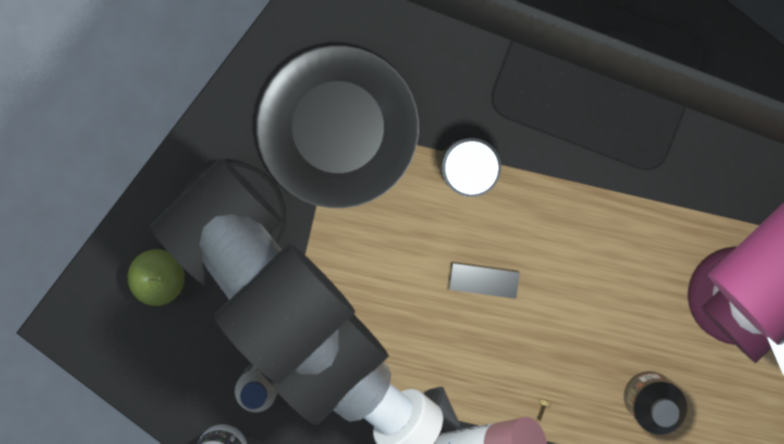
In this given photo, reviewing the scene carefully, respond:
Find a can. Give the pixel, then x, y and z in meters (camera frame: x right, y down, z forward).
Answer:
(470, 166), at (0.087, -0.061, 1.972)

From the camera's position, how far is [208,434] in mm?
2054

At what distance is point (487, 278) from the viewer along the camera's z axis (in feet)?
6.776

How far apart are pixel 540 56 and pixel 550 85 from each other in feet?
0.117

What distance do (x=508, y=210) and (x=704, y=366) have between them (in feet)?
0.980

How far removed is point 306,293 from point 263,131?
0.384 m

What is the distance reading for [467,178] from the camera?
1.973 m

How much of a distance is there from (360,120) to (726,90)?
58.8cm

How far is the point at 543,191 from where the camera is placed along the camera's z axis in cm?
209.6

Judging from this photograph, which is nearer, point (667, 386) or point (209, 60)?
point (667, 386)

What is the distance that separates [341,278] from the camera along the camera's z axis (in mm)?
2101

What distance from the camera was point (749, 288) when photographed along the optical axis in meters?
1.506

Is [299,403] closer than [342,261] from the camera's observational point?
Yes

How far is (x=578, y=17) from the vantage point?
2.076 m

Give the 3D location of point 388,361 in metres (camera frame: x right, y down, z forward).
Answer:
(-0.004, 0.166, 2.106)

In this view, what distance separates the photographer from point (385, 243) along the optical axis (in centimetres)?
209.9

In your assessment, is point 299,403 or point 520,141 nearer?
point 299,403

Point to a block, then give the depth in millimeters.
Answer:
(483, 279), 2065 millimeters

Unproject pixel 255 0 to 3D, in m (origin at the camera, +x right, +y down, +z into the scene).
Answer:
(-0.213, -0.346, 2.758)
